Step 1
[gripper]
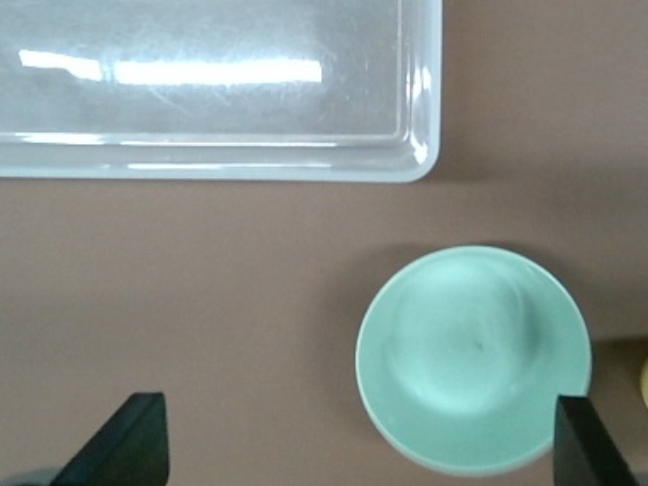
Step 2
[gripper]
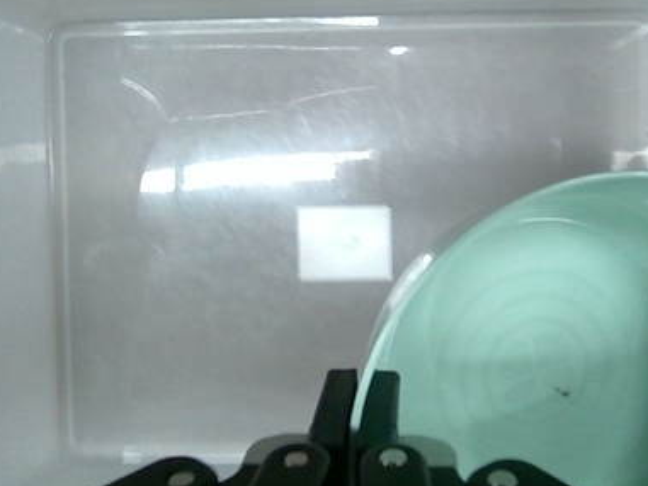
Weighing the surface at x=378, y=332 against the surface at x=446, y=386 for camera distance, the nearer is the surface at x=378, y=332.
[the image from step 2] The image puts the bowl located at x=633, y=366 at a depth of 19.2 cm.
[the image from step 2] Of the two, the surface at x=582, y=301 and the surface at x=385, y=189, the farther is the surface at x=385, y=189.
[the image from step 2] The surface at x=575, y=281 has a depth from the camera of 19.1 cm.
